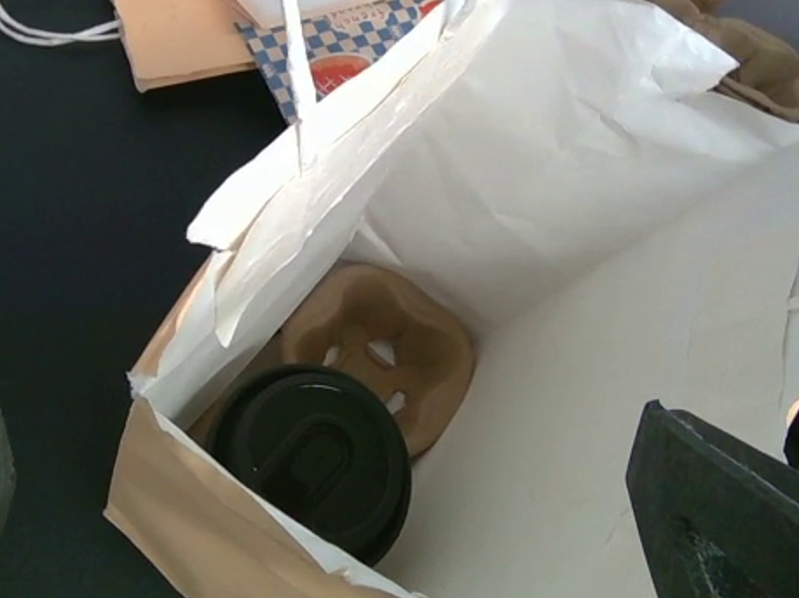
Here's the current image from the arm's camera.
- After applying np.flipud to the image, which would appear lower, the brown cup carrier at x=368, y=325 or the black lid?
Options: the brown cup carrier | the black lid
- the brown cup carrier
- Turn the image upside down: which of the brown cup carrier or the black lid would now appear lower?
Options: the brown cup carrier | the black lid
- the brown cup carrier
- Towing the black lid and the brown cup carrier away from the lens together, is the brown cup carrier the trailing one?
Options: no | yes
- no
